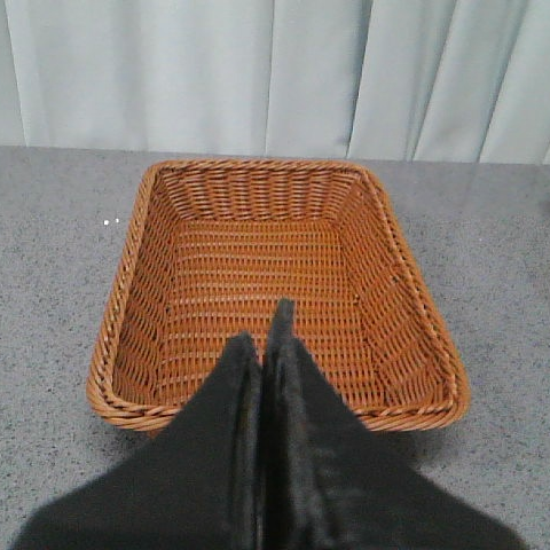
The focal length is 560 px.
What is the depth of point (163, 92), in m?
0.71
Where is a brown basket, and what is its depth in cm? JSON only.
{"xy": [232, 235], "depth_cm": 58.3}
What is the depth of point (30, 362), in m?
0.45
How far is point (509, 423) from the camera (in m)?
0.42
